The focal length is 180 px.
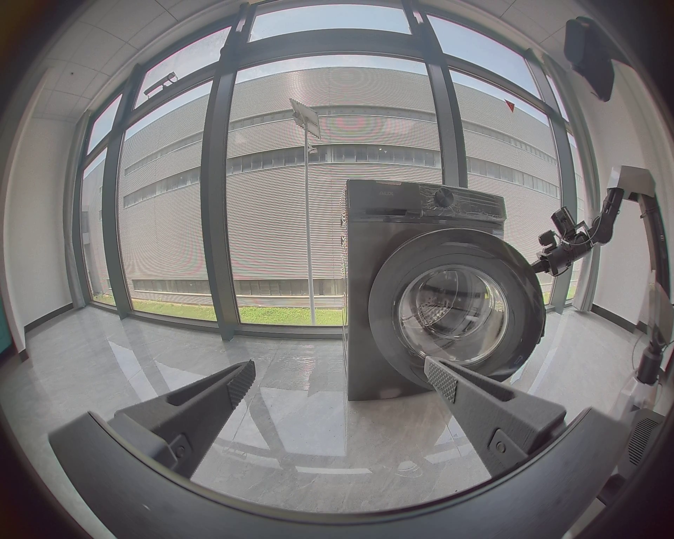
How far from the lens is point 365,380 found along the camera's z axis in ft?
2.035

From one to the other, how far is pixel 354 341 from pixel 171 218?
1.532 m

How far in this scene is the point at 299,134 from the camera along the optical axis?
956mm

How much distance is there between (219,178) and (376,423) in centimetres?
151.9

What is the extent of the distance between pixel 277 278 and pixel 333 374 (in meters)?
0.671

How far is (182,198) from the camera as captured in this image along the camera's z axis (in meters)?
1.032

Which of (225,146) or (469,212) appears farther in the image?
(225,146)

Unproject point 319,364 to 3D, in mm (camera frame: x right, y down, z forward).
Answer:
(-91, 509, 905)

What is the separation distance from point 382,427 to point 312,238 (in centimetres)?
100.7

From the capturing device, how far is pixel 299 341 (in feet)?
3.665

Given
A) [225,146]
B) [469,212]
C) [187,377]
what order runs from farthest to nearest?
[225,146]
[187,377]
[469,212]

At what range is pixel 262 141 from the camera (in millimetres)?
966

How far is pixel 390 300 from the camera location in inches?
20.62

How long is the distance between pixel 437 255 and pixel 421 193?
19.0cm

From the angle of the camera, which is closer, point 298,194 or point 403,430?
point 403,430

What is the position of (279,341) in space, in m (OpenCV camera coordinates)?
(-0.368, 0.473, 1.114)

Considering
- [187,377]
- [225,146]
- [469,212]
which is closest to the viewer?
[469,212]

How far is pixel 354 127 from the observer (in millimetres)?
936

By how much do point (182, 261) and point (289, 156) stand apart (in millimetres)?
1096

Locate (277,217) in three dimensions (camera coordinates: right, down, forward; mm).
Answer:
(-362, -325, 1067)

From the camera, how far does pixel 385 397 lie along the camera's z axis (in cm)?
64.9

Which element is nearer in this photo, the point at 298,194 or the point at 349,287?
the point at 349,287

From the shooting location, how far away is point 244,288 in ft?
3.838
